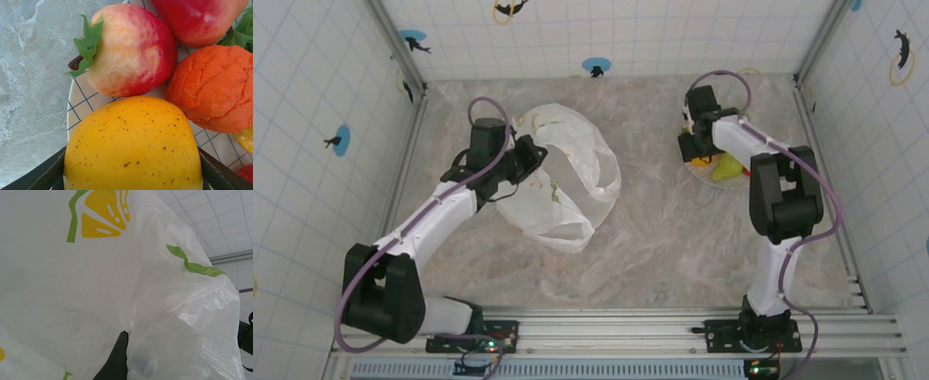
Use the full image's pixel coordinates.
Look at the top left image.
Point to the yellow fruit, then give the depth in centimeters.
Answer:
(132, 146), 6.5 centimeters

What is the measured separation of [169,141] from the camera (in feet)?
0.221

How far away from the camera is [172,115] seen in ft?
0.255

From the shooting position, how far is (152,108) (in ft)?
0.257

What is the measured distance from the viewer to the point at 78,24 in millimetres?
129

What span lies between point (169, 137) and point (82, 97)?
7.6 cm

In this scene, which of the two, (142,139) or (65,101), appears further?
(65,101)

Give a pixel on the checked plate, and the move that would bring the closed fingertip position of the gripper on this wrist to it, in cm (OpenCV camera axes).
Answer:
(85,105), offset (-3.6, -2.7, 2.7)

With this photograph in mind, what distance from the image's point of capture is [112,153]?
6.4 cm

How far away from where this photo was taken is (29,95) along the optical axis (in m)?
0.124

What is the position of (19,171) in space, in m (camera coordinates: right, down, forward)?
(-0.088, 0.061, 0.124)

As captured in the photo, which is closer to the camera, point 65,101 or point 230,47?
point 230,47

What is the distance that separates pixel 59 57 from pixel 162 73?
8.5 cm

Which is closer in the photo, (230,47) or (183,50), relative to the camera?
(230,47)

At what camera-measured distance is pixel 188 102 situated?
0.306ft

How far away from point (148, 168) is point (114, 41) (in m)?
0.062

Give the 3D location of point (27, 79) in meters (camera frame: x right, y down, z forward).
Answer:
(-0.081, -0.013, 0.123)

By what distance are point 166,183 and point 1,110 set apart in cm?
13.2

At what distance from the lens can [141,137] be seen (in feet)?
0.221
